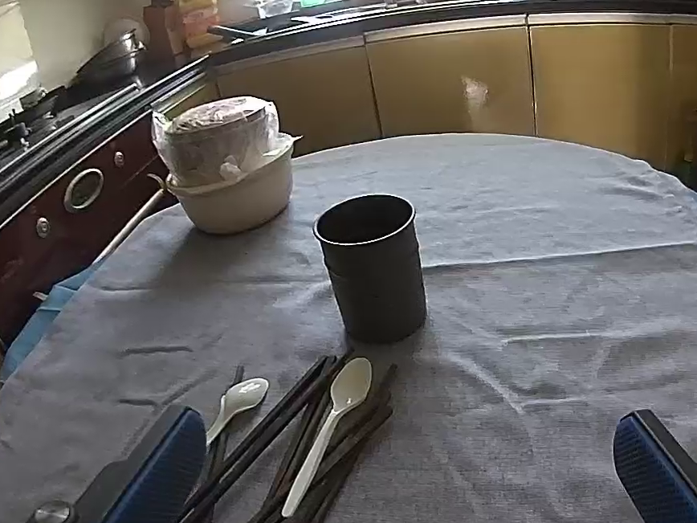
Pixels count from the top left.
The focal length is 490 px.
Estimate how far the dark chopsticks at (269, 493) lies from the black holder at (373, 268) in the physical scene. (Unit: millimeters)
179 millimeters

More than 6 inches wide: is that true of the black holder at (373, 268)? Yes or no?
no

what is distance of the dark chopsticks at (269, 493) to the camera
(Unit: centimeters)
30 centimeters

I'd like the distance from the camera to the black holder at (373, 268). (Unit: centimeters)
37 centimeters

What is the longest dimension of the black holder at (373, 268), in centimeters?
13 centimeters

